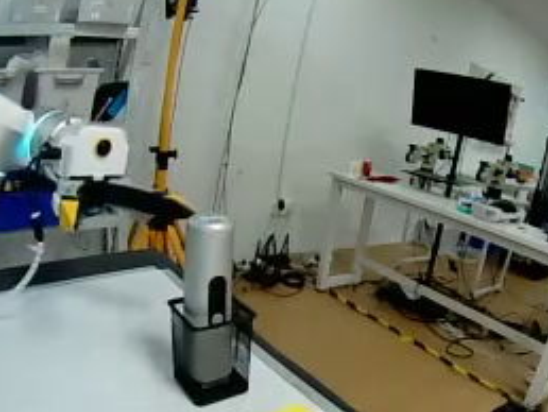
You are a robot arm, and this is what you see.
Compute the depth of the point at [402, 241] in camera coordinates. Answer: About 397.3 cm.
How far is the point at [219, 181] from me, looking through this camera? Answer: I'd estimate 285.2 cm.
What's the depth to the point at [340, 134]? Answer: Roughly 330.8 cm.
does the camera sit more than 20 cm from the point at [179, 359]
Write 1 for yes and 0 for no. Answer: 1
